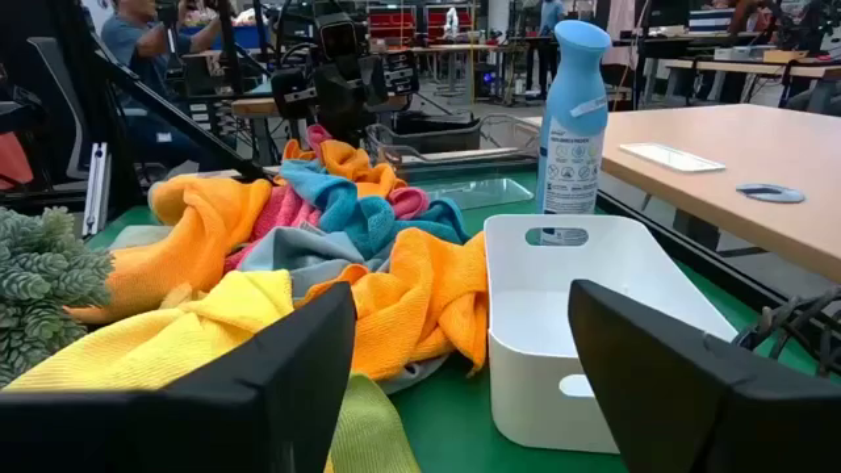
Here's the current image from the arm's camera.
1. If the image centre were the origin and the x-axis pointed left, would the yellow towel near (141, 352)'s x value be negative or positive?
Positive.
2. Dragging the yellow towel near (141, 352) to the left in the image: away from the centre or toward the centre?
Away from the centre.
